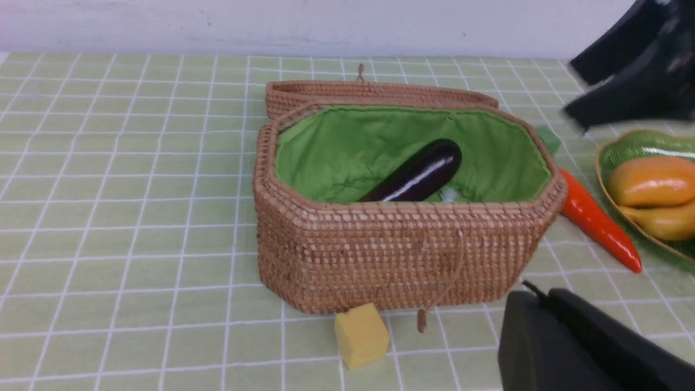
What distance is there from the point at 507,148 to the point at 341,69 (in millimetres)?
388

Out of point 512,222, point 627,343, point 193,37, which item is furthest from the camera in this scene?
point 193,37

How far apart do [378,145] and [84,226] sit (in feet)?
0.996

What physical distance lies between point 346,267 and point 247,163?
25.2 centimetres

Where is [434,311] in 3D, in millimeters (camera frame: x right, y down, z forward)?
(78, 104, 462)

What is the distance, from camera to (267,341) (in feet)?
1.372

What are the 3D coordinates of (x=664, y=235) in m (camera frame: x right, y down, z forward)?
(0.338, 0.037, 0.533)

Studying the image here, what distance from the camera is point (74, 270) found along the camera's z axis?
0.450 meters

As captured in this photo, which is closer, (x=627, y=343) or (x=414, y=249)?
(x=627, y=343)

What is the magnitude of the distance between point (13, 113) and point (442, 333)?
573mm

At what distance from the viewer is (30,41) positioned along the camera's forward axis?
72.1 cm

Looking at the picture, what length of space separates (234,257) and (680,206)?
1.576 feet

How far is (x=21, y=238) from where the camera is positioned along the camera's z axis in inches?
18.46

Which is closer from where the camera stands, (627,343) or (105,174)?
(627,343)

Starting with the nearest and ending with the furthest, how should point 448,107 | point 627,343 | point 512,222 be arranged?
point 627,343, point 512,222, point 448,107

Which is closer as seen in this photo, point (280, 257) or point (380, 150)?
point (280, 257)

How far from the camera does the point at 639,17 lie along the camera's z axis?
0.320 m

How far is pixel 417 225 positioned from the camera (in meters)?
0.367

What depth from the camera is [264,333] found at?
0.423 m

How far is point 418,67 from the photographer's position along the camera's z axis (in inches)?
31.71

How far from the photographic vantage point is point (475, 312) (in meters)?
0.466

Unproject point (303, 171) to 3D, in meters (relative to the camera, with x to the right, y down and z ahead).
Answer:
(-0.047, -0.029, 0.479)

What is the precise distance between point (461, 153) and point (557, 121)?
0.311m
